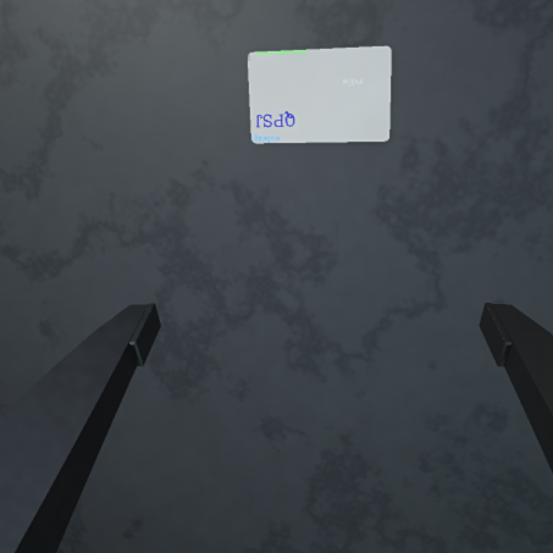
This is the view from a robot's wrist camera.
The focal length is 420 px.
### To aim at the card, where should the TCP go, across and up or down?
right 0 cm, up 2 cm

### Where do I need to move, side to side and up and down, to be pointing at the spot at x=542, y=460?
right 15 cm, down 20 cm

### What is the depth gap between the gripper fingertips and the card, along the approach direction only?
17 cm

